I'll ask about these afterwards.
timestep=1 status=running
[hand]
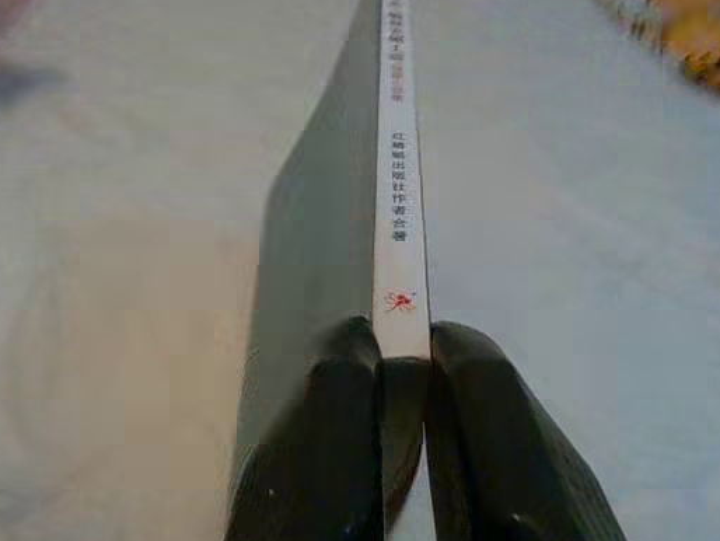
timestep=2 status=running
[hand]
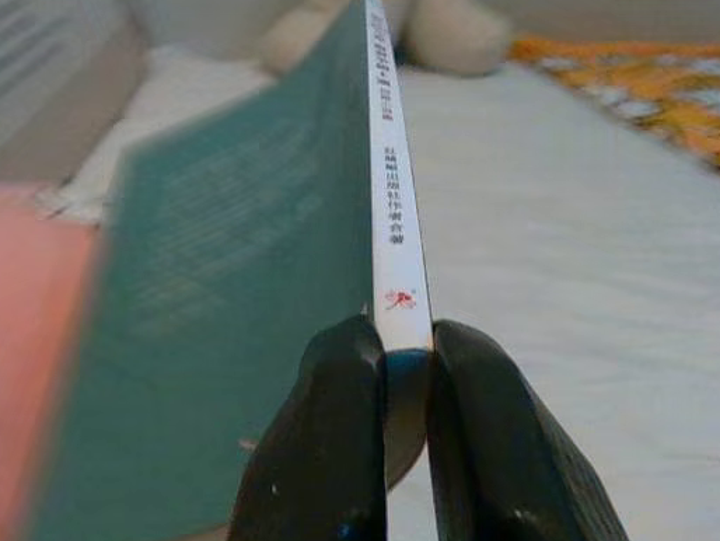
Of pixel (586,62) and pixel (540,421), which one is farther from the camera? pixel (586,62)
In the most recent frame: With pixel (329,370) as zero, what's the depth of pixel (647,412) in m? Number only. 0.317
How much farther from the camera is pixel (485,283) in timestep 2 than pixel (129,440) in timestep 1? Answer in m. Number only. 0.271
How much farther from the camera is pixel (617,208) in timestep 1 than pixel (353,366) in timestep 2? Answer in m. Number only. 0.358
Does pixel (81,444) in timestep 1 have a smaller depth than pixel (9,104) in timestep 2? yes
